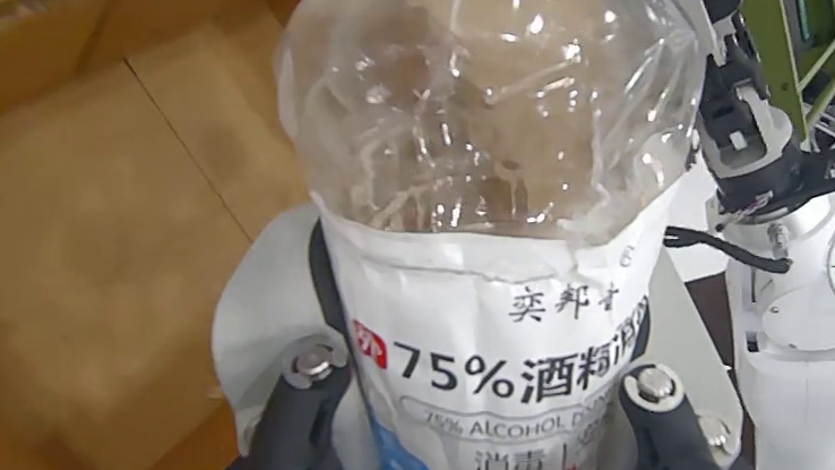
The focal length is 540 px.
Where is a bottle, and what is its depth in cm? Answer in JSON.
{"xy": [488, 102], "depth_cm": 6.6}
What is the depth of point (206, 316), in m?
0.368
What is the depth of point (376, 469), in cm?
10.1
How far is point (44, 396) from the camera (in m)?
0.303
